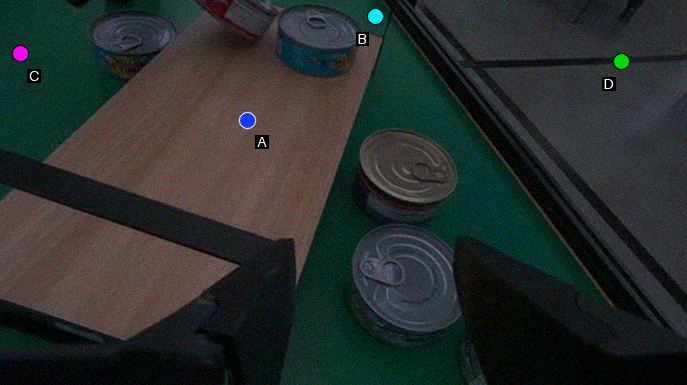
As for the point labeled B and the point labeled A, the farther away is the point labeled B.
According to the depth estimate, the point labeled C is 0.42m from the camera.
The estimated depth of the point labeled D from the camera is 2.83m.
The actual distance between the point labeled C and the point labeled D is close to 3.32m.
